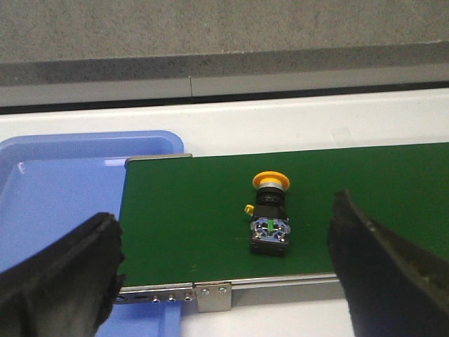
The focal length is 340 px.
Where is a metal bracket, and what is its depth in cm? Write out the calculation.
Location: (214, 296)
Edges: (196, 297), (231, 297)
Size in the image = 231 − 196 = 35 px
Real size ≈ 3.3 cm
Depth = focal length × real size ÷ size in the image = 340 × 3.3 ÷ 35 = 32.1 cm
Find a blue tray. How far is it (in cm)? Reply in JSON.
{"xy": [59, 179], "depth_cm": 46.3}
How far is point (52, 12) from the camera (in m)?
0.57
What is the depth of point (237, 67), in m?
0.52
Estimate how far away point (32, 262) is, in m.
0.08
